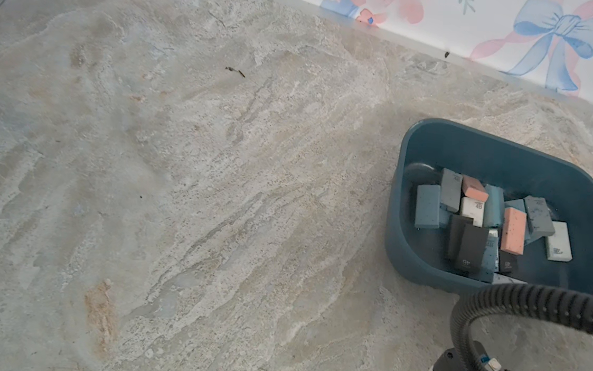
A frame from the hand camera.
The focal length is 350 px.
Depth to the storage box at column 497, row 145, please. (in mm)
Somewhere near 354 millimetres.
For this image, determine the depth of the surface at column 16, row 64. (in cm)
41.4 centimetres, roughly.
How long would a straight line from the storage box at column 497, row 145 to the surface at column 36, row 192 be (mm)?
~434 millimetres
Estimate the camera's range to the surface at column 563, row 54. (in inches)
Roughly 18.7 inches from the viewpoint.
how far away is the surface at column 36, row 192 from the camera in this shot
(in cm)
Maybe 35.5 centimetres.
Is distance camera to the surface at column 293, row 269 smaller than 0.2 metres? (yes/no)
no
